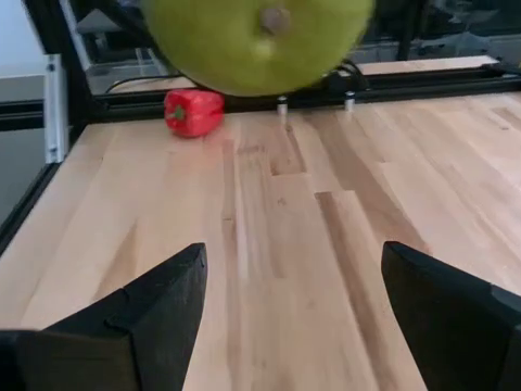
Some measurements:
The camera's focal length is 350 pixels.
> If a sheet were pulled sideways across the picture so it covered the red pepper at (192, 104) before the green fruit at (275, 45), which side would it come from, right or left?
Left
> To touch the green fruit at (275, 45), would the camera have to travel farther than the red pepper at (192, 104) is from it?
No
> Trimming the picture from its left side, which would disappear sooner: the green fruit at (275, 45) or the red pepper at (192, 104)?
The red pepper
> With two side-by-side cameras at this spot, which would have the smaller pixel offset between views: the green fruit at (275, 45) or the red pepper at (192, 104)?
The red pepper
